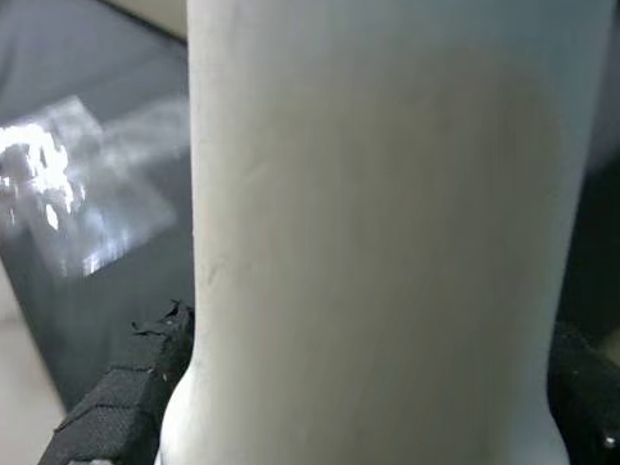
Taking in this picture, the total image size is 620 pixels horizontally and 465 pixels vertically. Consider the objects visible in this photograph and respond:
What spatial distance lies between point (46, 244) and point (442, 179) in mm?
189

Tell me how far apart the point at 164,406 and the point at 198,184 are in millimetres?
30

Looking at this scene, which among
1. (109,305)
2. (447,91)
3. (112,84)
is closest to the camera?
(447,91)

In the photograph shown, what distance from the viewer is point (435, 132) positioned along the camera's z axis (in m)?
0.052

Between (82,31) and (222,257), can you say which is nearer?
(222,257)

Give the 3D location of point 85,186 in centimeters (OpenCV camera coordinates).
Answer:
(-9.8, -2.0, 22.7)

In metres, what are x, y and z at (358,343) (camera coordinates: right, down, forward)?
(0.005, 0.012, 0.056)

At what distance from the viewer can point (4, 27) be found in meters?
0.392

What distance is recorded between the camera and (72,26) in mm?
372

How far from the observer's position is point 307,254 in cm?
5.6

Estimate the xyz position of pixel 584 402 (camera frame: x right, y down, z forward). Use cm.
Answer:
(3.4, 2.1, 6.5)

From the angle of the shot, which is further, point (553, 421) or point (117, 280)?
point (117, 280)

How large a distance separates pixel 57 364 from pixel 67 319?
1.6 cm

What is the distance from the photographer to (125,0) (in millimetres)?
378

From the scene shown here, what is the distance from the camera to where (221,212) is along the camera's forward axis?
2.39 inches

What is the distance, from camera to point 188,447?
60 millimetres

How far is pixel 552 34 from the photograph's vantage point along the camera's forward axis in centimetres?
5.5

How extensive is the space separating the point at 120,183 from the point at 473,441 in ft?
0.661

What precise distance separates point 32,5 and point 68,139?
0.227m

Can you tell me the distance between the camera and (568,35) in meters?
0.056

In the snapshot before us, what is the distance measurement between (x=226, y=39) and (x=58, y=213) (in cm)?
18.5

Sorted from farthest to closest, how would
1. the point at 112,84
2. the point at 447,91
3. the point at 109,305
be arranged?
the point at 112,84 > the point at 109,305 > the point at 447,91

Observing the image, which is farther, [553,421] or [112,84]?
[112,84]
